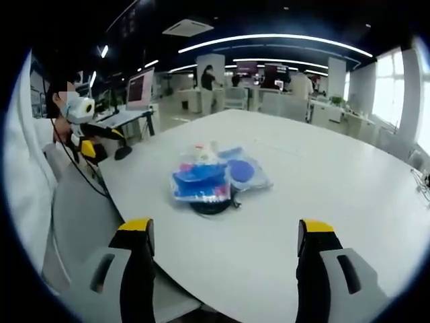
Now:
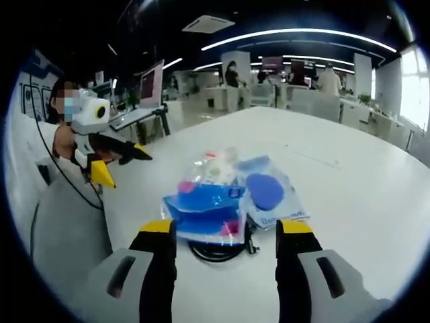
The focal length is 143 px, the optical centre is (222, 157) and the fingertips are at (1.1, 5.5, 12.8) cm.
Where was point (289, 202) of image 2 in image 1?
[258, 176]
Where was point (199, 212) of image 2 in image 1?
[198, 180]
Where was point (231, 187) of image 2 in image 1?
[218, 166]
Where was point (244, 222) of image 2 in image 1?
[229, 186]
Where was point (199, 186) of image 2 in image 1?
[194, 166]
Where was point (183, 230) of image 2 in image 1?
[186, 195]
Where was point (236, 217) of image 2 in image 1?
[223, 183]
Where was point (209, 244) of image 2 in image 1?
[205, 203]
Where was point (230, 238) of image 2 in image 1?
[220, 196]
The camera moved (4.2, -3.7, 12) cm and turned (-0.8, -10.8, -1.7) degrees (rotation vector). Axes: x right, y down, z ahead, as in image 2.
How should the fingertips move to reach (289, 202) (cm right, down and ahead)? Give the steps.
Match in image 1: (258, 176)
Lens distortion: too large to triangulate
Estimated depth: about 25.5 cm
Right of the camera: about 13.6 cm
Down from the camera: about 9.1 cm
Offset = (right, down, depth) - fingertips = (13.6, 9.1, 25.5) - (1.1, 5.5, 12.8) = (12.5, 3.6, 12.7) cm
Would the fingertips close on that exact spot? no
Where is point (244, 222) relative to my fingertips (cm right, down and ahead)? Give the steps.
Match in image 1: (229, 186)
Lens distortion: too large to triangulate
Estimated depth: about 20.2 cm
Right of the camera: about 3.5 cm
Down from the camera: about 10.1 cm
Offset = (right, down, depth) - fingertips = (3.5, 10.1, 20.2) - (1.1, 5.5, 12.8) = (2.4, 4.6, 7.4) cm
Would the fingertips close on that exact spot? no
